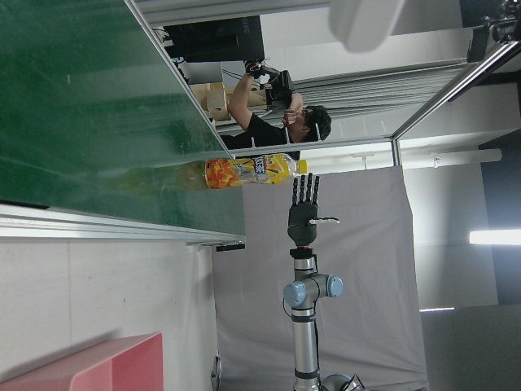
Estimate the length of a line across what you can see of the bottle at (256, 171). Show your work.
Physical span ~ 5.9 cm
Opposite edges: (255, 157), (257, 182)
Apparent span = sqrt((257 - 255)**2 + (182 - 157)**2) = 25 px
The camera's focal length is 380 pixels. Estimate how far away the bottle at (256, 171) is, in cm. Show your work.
Depth = focal length * physical span / apparent span = 380 * 5.9 / 25 = 89.7 cm
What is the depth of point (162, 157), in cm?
52.0
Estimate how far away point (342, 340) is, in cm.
170.1
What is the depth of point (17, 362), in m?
0.49
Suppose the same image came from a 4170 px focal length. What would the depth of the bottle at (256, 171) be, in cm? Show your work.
Depth = focal length * physical span / apparent span = 4170 * 5.9 / 25 = 984.1 cm
